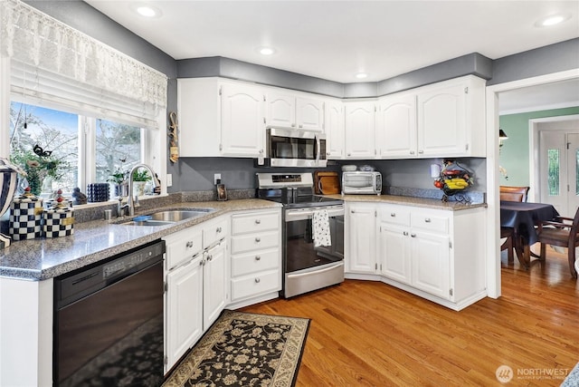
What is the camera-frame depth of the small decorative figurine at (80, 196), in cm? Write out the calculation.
Edges: (77, 187), (77, 204)
Physical size across the line of sight ≈ 11.5 cm
Size in pixels = 204 - 187 = 17 px
Focal length ≈ 300 px
Distance from the camera = focal length * physical size / size in pixels = 300 * 11.5 / 17 = 202.9 cm
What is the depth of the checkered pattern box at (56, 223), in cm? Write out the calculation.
Edges: (42, 223), (73, 223)
Physical size across the line of sight ≈ 15.5 cm
Size in pixels = 73 - 42 = 31 px
Distance from the camera = focal length * physical size / size in pixels = 300 * 15.5 / 31 = 150.0 cm
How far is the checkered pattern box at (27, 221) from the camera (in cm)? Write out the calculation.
Edges: (22, 196), (22, 240)
Physical size across the line of sight ≈ 21.0 cm
Size in pixels = 240 - 196 = 44 px
Distance from the camera = focal length * physical size / size in pixels = 300 * 21.0 / 44 = 143.2 cm
